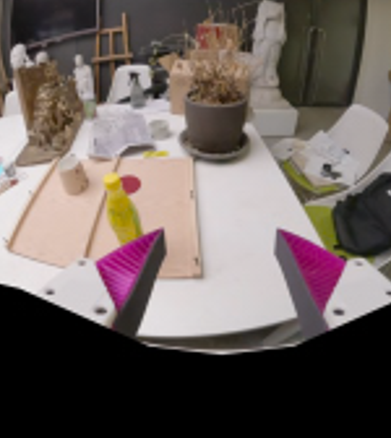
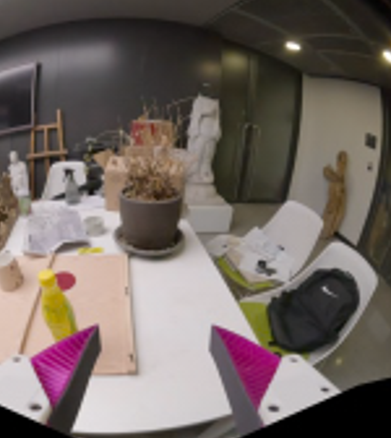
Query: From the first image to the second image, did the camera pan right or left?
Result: right
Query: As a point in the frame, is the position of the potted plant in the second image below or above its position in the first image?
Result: below
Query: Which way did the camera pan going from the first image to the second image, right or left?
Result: right
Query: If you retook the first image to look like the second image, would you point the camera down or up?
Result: up
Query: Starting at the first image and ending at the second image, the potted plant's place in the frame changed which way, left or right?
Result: left
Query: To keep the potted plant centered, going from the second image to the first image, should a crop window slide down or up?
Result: up
